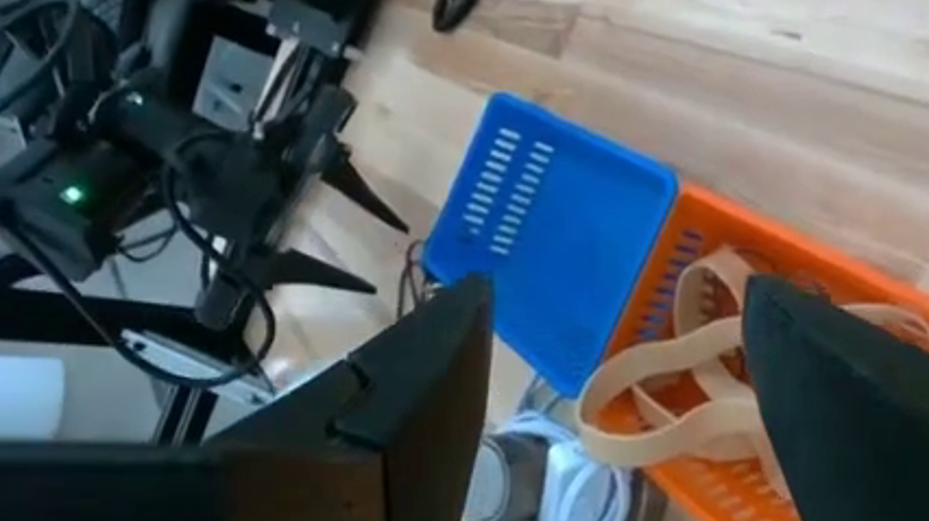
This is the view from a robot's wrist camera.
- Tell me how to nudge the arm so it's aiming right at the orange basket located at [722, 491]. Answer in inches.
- right: 2.2 inches and down: 6.3 inches
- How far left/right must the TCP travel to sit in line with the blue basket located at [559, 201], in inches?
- left: 0.3 inches
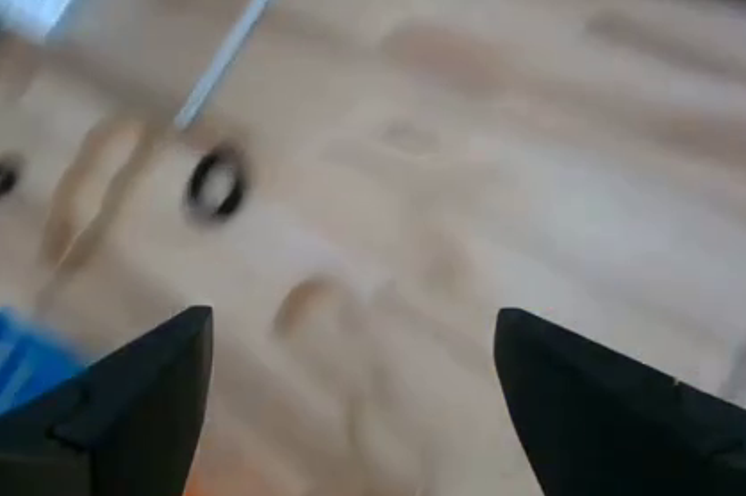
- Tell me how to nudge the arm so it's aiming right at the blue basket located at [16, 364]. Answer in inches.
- left: 8.8 inches and down: 7.4 inches
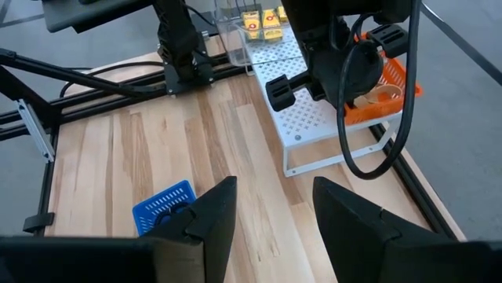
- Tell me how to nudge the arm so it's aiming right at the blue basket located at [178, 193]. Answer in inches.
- left: 6.1 inches and down: 8.3 inches
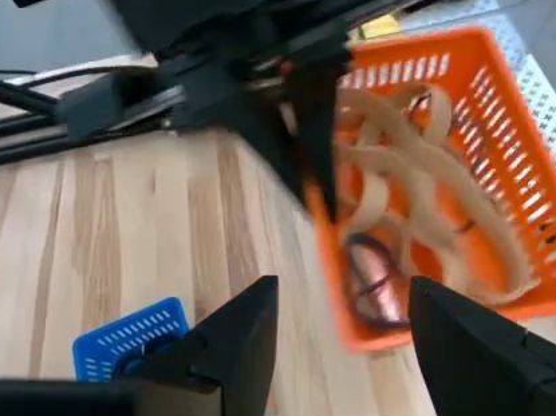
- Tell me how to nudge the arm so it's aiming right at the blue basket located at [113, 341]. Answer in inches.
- left: 8.2 inches and down: 8.6 inches
